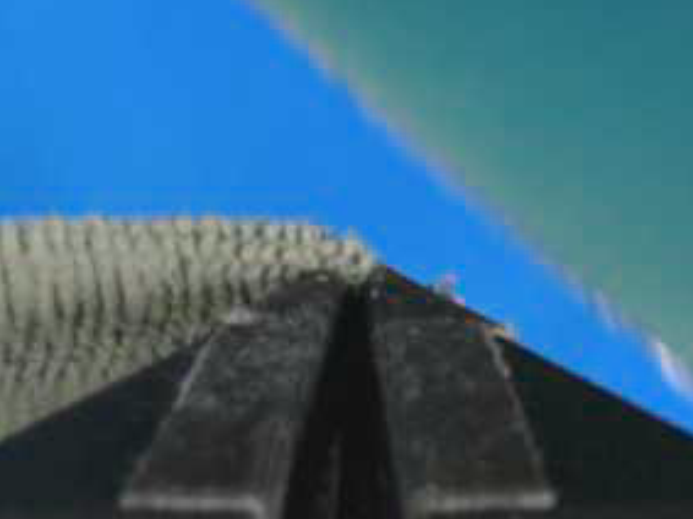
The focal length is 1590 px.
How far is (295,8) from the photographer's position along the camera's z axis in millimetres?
501

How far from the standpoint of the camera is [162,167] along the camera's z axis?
456 mm

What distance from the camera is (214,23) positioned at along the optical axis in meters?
0.48

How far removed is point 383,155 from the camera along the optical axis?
0.48 meters

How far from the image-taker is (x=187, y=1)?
479mm

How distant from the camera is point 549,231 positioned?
1.667 feet

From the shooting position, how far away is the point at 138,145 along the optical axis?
45.7 centimetres
